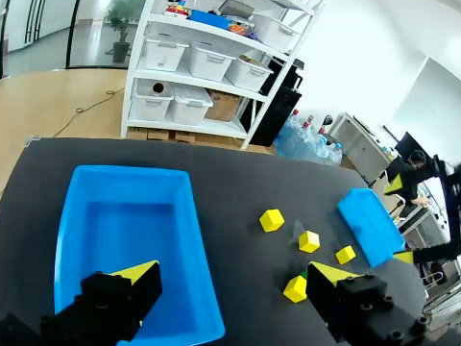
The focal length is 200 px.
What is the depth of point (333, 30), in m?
1.442
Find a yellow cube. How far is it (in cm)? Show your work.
Pixel: (272, 220)
Edge pixels: (261, 225), (282, 215)
Size in the image = sqrt((282 - 261)**2 + (225 - 215)**2) = 23 px
Actual size ~ 4.4 cm
Depth = focal length * actual size / size in the image = 200 * 4.4 / 23 = 38.3 cm
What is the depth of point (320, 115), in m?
2.278
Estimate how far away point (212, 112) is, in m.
1.668
